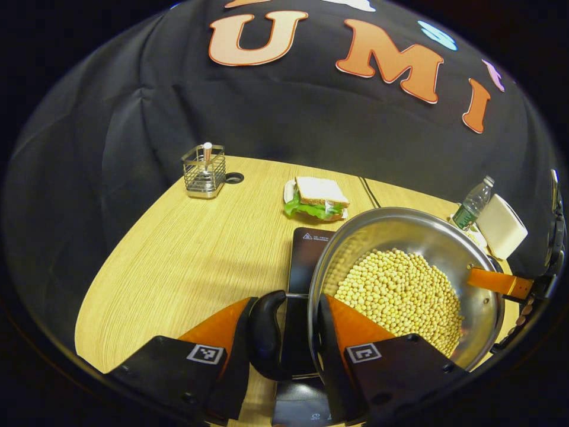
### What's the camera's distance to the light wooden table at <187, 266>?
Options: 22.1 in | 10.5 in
10.5 in

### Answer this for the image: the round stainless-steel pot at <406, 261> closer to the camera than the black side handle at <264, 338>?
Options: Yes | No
No

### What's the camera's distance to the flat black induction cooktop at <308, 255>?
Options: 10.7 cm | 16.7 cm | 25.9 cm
25.9 cm

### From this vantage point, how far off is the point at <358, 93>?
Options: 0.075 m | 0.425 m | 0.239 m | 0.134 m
0.425 m

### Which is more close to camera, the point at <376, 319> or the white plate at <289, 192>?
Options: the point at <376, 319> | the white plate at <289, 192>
the point at <376, 319>

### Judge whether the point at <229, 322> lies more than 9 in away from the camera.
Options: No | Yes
No

